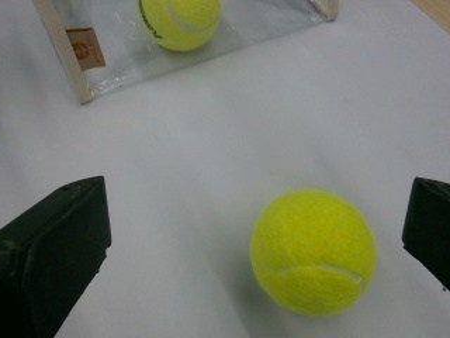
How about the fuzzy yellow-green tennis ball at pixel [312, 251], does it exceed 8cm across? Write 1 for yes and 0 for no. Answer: 0
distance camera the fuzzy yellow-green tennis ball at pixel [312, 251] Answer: It's about 14.2cm away.
